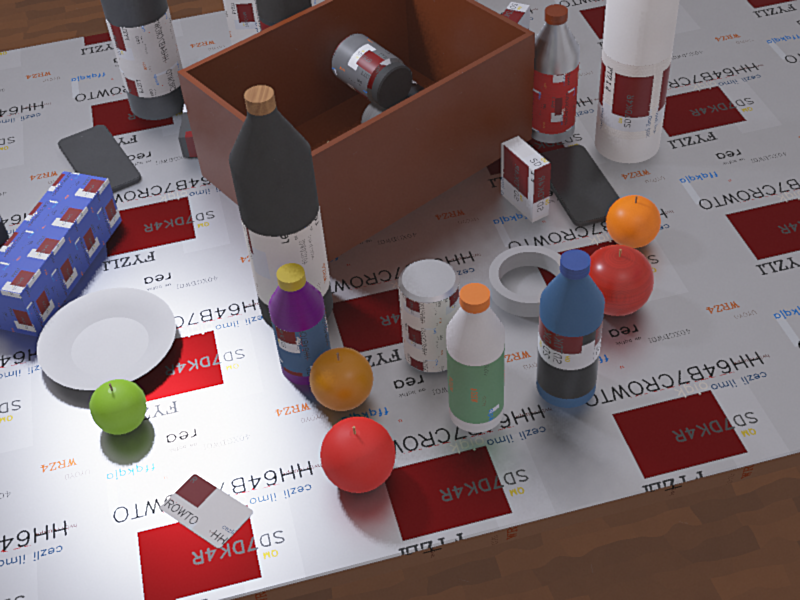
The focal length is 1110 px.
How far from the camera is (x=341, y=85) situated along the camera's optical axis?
1.612 m

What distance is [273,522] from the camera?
113.6 cm

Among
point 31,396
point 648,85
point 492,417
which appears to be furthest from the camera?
point 648,85

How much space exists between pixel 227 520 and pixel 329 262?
388mm

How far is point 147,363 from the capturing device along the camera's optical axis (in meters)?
1.280

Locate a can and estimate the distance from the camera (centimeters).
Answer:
(427, 312), 118.8 centimeters

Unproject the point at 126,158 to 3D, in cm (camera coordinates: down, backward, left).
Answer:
(-19.8, -156.0, 38.4)

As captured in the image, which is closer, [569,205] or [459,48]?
[569,205]

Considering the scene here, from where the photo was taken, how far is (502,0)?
1.808m

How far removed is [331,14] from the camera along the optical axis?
5.008 feet

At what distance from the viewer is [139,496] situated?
1168 millimetres

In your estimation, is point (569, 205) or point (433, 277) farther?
point (569, 205)

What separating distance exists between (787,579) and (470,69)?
1.039m

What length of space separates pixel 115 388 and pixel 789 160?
920mm

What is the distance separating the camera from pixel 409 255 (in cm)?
140.1

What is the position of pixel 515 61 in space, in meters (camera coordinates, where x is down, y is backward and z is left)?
(-0.308, -1.435, -0.149)

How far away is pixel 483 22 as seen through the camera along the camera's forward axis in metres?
1.490

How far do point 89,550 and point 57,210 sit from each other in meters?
0.463
